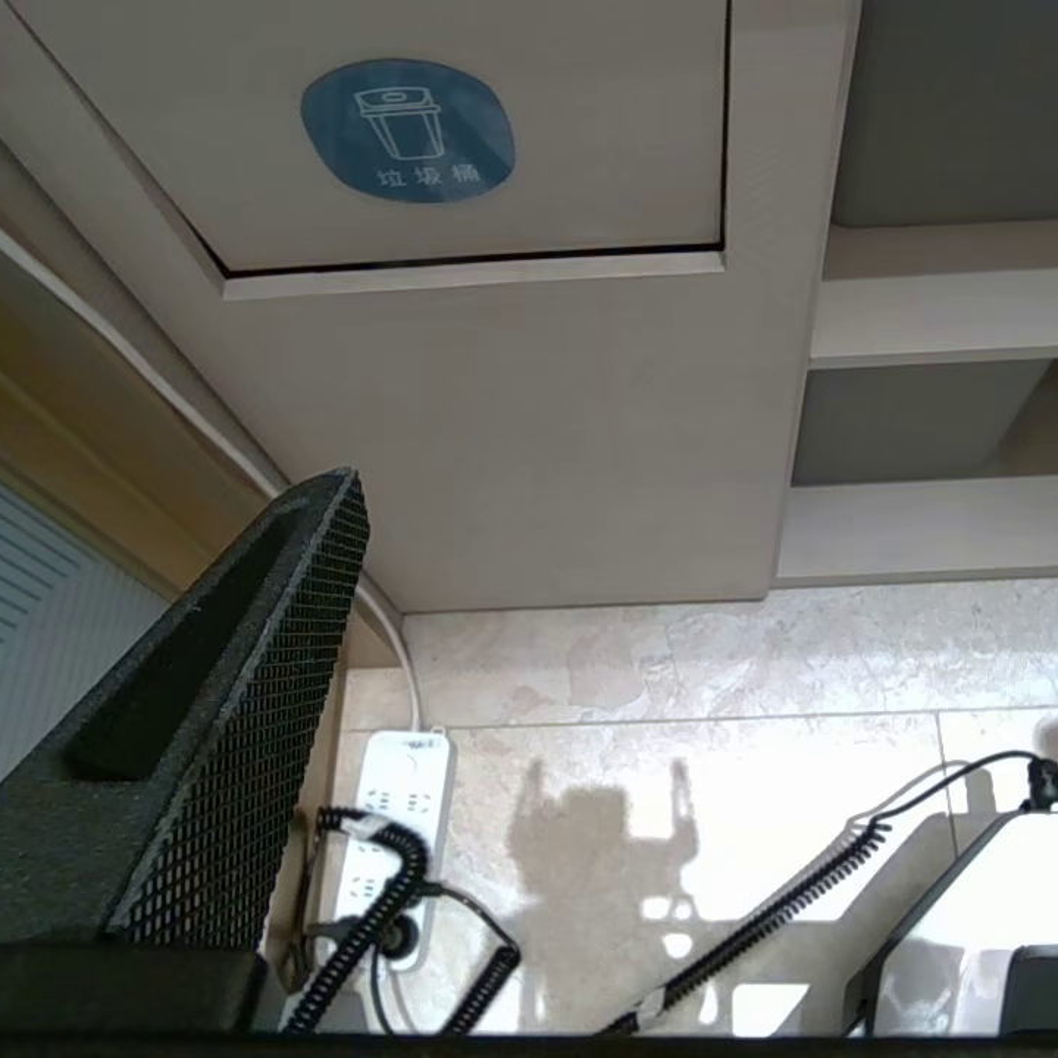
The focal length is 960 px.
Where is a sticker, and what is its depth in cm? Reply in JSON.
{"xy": [403, 119], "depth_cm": 44.9}
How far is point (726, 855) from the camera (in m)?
0.951
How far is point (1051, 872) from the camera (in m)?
0.689
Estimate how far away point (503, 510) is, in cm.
81.6
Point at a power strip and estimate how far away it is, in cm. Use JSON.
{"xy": [403, 788], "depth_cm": 96.6}
